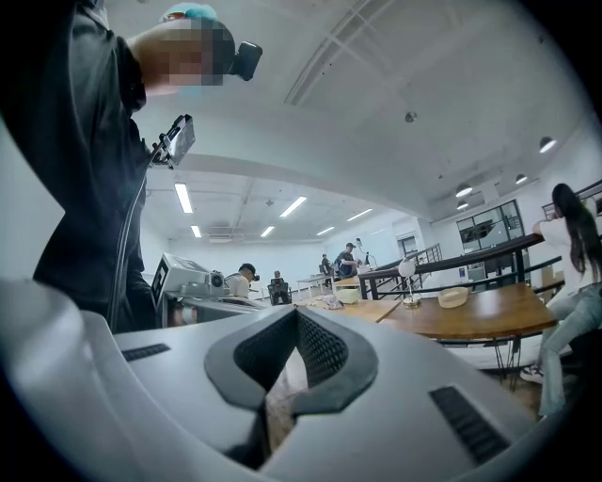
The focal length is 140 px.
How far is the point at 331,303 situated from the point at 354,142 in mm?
2976

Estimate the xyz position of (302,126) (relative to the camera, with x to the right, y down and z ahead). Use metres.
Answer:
(0.062, -1.648, 1.779)

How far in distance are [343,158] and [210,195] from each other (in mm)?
3487

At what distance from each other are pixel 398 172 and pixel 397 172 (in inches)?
3.33

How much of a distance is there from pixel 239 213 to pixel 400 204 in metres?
4.97

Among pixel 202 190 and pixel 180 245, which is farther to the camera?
pixel 180 245

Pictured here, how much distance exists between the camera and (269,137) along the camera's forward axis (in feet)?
4.62

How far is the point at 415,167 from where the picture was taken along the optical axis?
3.41m

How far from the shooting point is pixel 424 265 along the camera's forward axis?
1.03 metres

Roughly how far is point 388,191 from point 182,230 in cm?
727.5

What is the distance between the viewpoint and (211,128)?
107.8 centimetres

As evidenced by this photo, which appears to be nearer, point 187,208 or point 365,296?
point 365,296

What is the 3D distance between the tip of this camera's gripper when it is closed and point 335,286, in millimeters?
3295

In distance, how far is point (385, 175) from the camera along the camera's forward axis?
2.79 meters

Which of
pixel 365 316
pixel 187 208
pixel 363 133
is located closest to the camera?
pixel 365 316

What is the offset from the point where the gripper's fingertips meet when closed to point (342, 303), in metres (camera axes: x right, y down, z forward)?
(0.463, 0.615, 1.238)

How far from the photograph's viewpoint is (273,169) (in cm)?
137.4

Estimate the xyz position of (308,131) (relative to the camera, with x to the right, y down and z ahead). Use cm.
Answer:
(14.4, -157.7, 180.2)

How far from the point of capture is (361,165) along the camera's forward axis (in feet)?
7.61

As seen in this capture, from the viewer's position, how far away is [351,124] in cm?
218.0

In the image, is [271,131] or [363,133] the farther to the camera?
[363,133]

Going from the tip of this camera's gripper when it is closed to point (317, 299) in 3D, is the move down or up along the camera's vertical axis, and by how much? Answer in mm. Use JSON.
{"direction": "down", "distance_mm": 779}

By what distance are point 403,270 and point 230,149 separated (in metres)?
1.84

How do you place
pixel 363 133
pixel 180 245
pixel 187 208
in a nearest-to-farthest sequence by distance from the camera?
pixel 363 133 < pixel 187 208 < pixel 180 245

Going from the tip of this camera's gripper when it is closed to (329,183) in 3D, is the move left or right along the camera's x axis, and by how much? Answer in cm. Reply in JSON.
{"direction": "right", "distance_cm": 42.2}

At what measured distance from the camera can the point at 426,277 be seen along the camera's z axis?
3.27m

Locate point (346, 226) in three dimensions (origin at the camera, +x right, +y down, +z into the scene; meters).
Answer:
(2.376, -0.590, 6.758)
